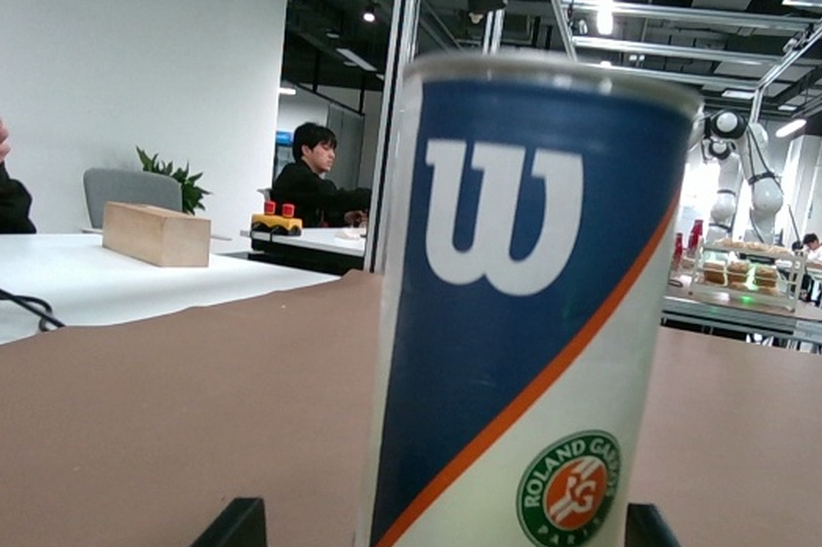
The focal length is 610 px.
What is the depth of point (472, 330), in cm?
13.1
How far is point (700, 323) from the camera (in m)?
1.707
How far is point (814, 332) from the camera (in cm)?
163.7
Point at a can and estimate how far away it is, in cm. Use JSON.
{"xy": [511, 378], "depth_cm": 13.0}
